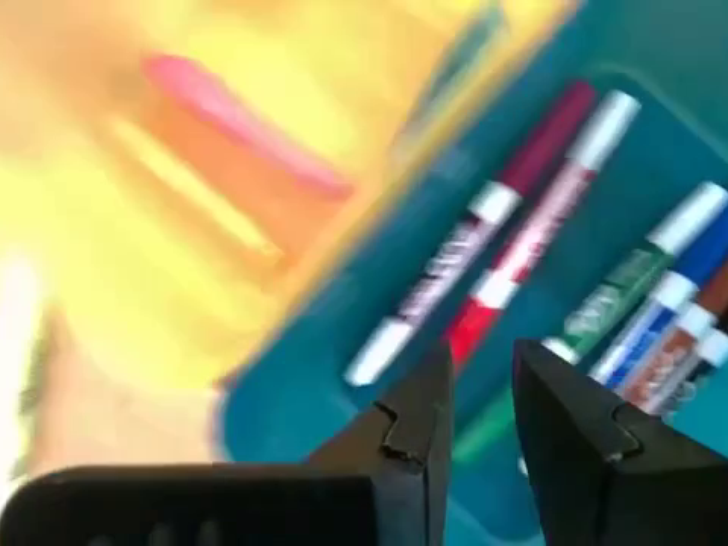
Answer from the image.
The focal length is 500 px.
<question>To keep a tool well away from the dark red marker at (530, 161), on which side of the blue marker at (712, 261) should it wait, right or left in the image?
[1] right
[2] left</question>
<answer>[1] right</answer>
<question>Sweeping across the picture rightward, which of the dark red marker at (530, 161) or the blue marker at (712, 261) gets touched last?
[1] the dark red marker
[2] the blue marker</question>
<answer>[2] the blue marker</answer>
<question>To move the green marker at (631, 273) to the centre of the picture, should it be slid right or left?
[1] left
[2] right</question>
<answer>[1] left</answer>
